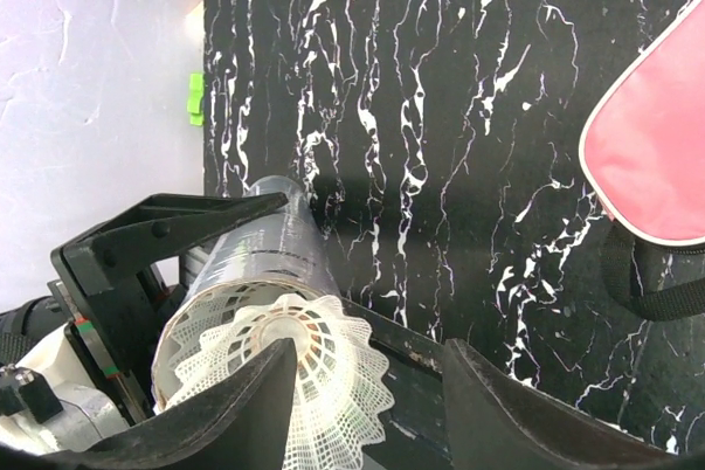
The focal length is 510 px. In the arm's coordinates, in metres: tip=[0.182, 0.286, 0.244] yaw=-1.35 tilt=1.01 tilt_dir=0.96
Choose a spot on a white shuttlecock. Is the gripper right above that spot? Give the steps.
White shuttlecock: pixel (327, 368)
Where the gripper would land: (651, 272)
Error right in the picture ≈ -0.026 m
Error up in the picture ≈ -0.013 m
Picture right, in the arm's axes = (cos(yaw), sin(yaw)) = (cos(-1.35), sin(-1.35)) = (0.219, -0.976)
Picture up, in the arm's axes = (-sin(yaw), cos(yaw)) = (0.976, 0.219)
Move = error right × picture right + error up × picture up = -0.026 × (0.219, -0.976) + (-0.013) × (0.976, 0.219) = (-0.018, 0.023) m
Target = tip + move = (0.182, 0.286) + (-0.018, 0.023) = (0.164, 0.309) m
Distance to move = √((-0.018)² + 0.023²) = 0.029 m
Lined up (within 0.02 m)? 0.029 ≥ 0.02, so no
